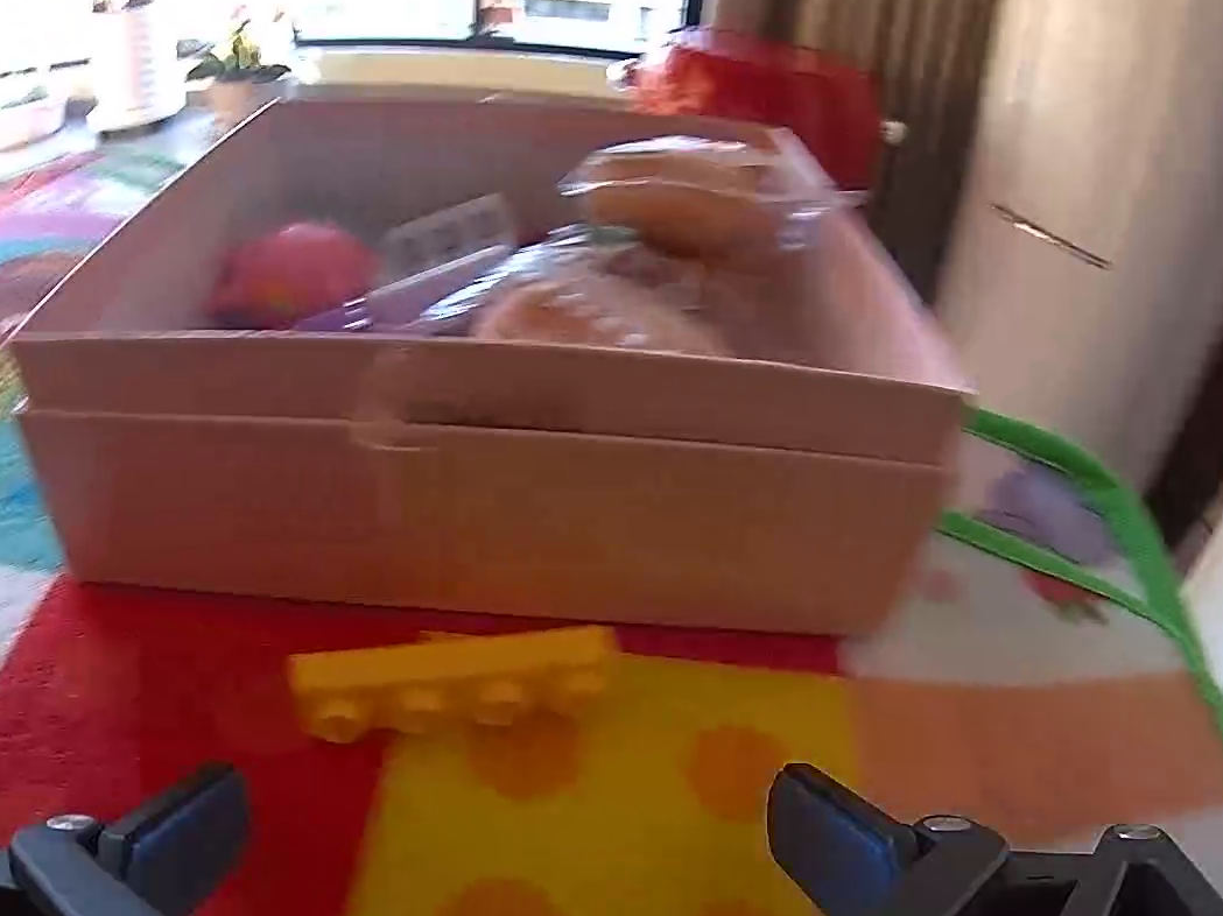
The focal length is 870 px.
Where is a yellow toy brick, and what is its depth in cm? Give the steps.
Position in the image: (459, 683)
Opposite edges: (294, 698), (615, 666)
Size in the image = √((615 − 294)² + (698 − 666)²) = 323 px
Actual size ≈ 6.3 cm
Distance from the camera = focal length × actual size / size in the image = 870 × 6.3 / 323 = 17.0 cm
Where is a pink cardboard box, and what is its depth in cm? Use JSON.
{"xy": [494, 504], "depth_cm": 16.7}
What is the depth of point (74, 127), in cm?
234.6
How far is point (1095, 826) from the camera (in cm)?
15.4
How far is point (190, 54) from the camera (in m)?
2.25
